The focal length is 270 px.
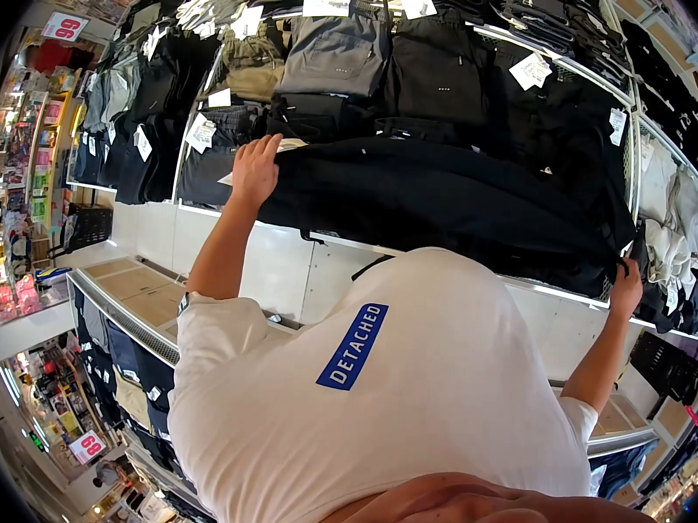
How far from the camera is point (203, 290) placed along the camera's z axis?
1.232ft

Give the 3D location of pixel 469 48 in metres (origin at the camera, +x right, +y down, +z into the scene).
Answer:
(0.304, -0.545, 0.473)

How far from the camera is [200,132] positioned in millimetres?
630

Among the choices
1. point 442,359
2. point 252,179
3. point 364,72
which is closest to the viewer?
point 442,359

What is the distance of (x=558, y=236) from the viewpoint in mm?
507

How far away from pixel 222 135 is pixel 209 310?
1.795 feet

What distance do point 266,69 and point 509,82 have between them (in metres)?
0.744

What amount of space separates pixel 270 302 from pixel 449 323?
5.053ft

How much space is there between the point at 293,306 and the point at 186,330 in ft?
4.240

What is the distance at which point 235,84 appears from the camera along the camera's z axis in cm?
69.3

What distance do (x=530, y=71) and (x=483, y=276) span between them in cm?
61.8

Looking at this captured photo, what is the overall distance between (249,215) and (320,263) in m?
1.061

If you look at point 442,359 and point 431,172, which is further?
point 431,172

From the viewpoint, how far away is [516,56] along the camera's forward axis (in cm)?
46.5

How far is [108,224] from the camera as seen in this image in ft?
5.948

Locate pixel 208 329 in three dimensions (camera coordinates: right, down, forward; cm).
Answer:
(-18.6, 9.0, 31.3)

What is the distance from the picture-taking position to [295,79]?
0.562m

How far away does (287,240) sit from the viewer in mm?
1605

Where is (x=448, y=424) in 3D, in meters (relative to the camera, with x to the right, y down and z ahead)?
(0.083, 0.137, 0.185)

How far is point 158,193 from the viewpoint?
2.417 ft

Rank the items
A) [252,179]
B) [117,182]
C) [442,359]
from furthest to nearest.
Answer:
[117,182], [252,179], [442,359]

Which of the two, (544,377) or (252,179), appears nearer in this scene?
(544,377)
